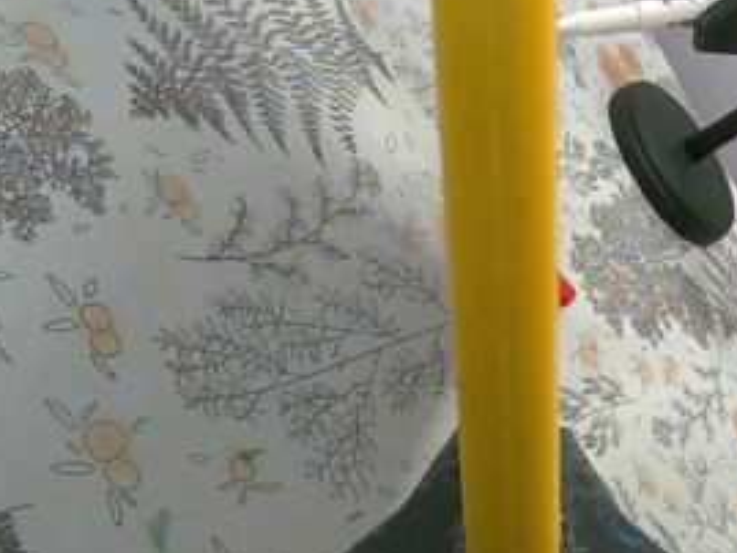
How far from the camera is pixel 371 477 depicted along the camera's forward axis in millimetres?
349

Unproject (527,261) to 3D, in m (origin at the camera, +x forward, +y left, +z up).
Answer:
(0.067, -0.010, 0.001)

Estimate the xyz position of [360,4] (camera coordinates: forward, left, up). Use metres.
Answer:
(0.495, 0.002, 0.123)

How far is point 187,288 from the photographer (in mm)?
335

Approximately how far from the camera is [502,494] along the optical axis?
75mm

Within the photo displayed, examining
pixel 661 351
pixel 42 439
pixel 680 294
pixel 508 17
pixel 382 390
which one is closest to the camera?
pixel 508 17

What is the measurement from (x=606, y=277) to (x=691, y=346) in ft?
0.25

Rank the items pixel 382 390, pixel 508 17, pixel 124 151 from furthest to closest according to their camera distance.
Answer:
pixel 382 390
pixel 124 151
pixel 508 17

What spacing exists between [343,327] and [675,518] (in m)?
0.20

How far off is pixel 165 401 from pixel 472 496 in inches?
9.48

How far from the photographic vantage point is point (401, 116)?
18.56 inches

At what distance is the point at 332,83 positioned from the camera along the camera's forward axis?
1.463 feet

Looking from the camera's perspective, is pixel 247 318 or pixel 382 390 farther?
pixel 382 390

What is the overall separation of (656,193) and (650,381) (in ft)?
0.49

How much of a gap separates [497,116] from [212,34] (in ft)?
1.18

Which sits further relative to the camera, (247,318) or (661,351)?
(661,351)

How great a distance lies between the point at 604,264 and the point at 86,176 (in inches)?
11.67

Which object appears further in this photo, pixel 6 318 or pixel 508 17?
pixel 6 318

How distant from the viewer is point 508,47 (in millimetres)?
61

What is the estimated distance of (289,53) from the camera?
0.44 m

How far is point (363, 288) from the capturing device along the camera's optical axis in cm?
39.5

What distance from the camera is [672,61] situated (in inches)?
31.87

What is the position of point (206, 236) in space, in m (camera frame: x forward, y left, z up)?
(0.351, 0.050, 0.012)
